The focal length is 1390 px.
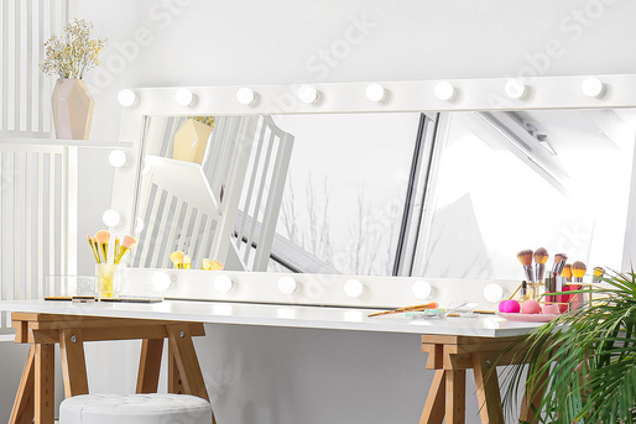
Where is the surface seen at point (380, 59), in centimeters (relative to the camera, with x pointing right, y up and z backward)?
(19, 48, -444)

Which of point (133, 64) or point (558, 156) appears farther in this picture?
point (133, 64)

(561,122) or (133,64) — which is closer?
(561,122)

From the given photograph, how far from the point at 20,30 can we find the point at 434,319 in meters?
1.88

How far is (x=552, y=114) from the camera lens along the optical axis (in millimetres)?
4051

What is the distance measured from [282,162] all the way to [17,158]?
90 centimetres

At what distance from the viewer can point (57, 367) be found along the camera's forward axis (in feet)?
16.0

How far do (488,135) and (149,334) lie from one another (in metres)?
1.19

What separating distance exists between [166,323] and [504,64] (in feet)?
4.22

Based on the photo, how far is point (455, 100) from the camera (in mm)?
4186

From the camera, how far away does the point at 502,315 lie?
3.75 m

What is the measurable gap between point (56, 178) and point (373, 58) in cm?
117

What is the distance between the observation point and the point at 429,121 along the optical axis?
423 centimetres

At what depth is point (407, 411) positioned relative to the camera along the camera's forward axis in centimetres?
435

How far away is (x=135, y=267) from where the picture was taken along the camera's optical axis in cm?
463

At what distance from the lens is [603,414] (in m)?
3.18

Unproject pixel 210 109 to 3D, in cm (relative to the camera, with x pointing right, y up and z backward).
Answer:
(-35, 34, -460)

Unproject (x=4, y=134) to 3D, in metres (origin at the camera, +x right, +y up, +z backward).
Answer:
(-1.02, 0.26, -4.50)

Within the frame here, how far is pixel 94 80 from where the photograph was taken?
4.99 m

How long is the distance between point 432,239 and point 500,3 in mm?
745
